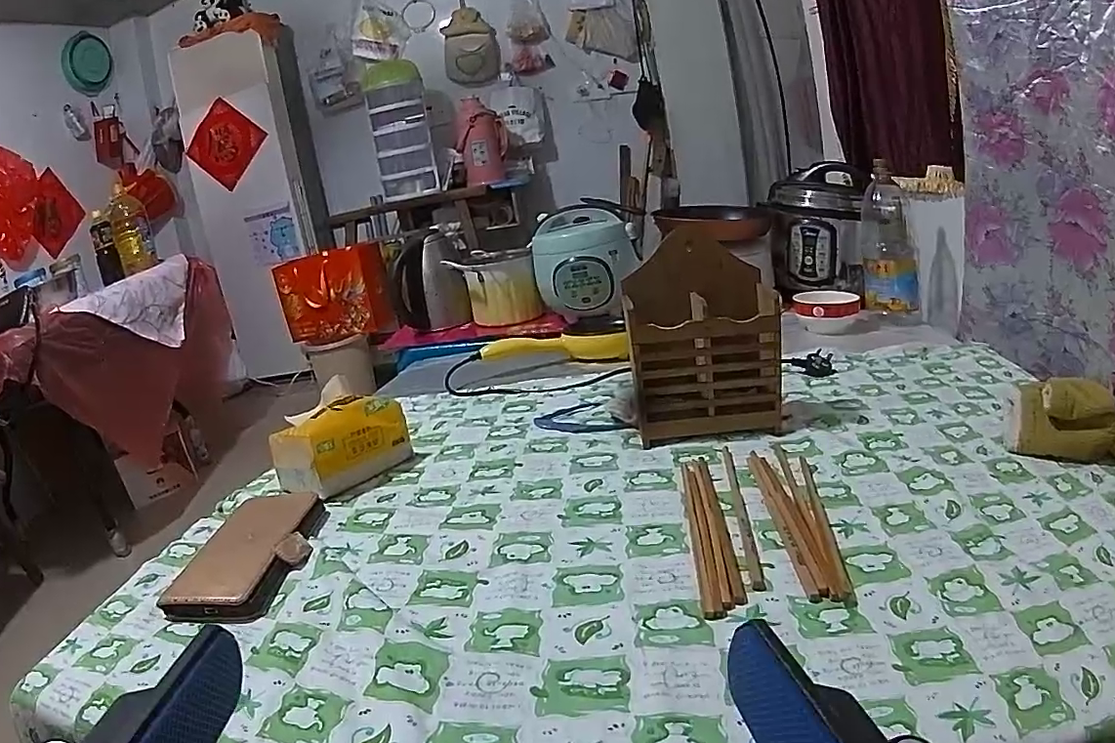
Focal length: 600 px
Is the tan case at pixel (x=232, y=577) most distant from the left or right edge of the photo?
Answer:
right
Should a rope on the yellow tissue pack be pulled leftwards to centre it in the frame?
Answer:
no
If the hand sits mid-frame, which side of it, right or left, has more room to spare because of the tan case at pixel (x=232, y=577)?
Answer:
right
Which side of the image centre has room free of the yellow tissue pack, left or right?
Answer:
right
